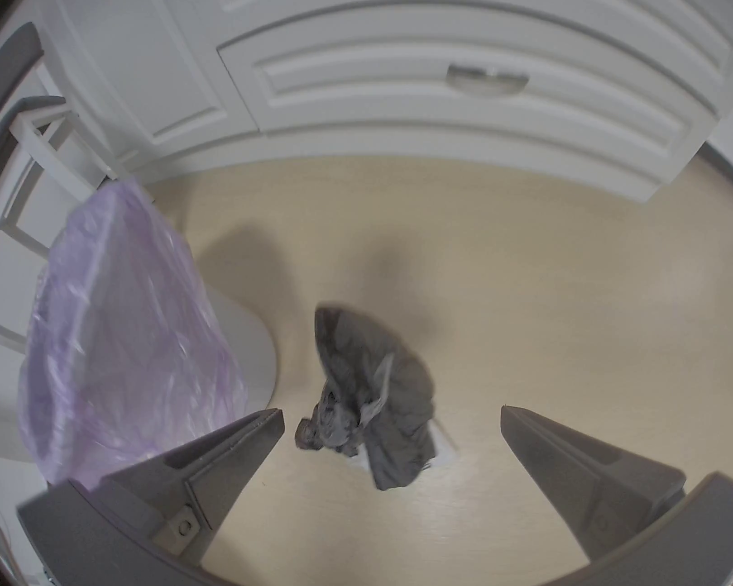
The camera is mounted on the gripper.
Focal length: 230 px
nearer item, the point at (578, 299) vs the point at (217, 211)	The point at (578, 299)
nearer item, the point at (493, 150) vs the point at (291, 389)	The point at (291, 389)
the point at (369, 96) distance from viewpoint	0.297 m
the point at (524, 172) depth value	0.339 m
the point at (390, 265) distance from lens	0.318 m
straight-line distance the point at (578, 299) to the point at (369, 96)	0.428 m
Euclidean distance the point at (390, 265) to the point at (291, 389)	0.209 m
